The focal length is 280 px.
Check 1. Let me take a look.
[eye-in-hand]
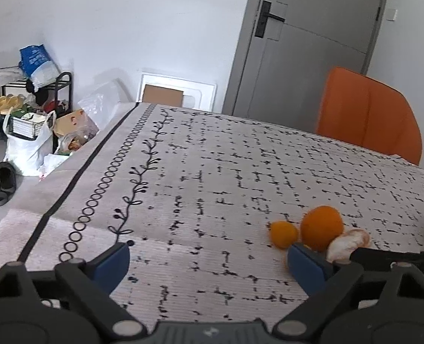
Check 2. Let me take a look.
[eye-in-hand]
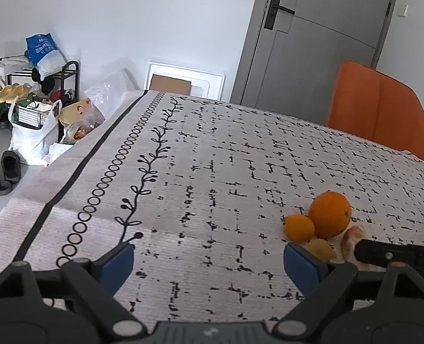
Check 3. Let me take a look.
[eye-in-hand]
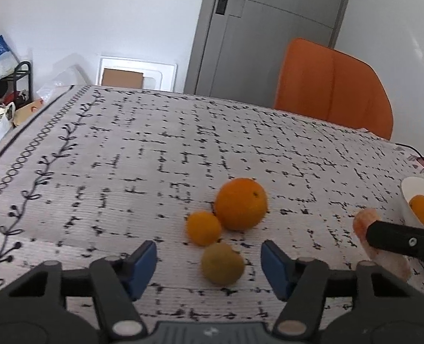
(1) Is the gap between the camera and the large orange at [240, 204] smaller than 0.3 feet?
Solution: no
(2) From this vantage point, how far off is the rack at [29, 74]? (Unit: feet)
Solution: 4.6
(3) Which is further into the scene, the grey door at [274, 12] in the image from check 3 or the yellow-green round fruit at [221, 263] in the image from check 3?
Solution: grey door
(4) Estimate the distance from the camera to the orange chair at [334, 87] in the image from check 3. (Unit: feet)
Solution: 2.6
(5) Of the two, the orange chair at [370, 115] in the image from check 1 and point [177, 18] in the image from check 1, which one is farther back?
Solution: point [177, 18] in the image from check 1
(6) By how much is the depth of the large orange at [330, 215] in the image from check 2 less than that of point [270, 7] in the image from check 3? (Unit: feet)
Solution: 4.0
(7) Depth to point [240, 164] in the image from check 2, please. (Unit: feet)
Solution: 1.0
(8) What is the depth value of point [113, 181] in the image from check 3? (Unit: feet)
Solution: 0.8
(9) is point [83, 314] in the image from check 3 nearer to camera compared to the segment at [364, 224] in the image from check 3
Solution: yes
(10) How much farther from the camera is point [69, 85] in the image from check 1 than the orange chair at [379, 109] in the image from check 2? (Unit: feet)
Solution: 2.6
